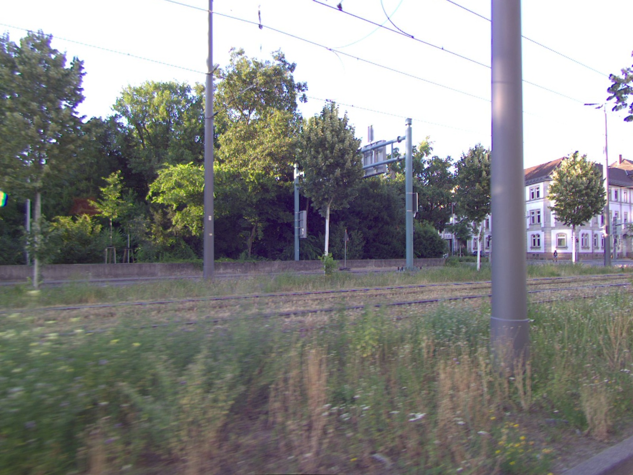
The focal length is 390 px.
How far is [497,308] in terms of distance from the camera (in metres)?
4.06

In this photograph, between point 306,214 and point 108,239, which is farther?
point 306,214

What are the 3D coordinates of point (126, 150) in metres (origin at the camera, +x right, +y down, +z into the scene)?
(-19.78, -8.70, 39.85)

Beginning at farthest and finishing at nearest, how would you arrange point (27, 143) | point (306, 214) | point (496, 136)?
point (306, 214) → point (27, 143) → point (496, 136)

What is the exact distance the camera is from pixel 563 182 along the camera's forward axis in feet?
87.4

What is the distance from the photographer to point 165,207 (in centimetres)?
2624

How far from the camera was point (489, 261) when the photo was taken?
4.16 metres

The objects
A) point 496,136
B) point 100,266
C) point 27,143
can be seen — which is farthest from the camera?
point 100,266

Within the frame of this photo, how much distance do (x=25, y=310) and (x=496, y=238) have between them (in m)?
8.52

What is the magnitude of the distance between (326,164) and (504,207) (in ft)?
38.4

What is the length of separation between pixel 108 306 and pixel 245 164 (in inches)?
918

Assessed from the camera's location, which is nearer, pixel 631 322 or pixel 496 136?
pixel 496 136

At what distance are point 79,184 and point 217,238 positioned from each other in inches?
613

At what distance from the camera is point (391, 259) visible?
3268 centimetres

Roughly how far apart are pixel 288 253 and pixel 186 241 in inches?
305

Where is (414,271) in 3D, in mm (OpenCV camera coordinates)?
(3882, 1293, 15636)

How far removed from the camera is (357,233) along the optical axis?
31.9 m

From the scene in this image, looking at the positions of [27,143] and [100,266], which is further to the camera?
[100,266]

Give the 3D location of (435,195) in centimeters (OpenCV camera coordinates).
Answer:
(1709, -582, 5678)

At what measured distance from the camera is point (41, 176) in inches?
415

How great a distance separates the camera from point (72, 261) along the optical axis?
801 inches

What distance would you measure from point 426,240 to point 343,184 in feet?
73.3

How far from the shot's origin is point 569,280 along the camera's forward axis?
15397 millimetres
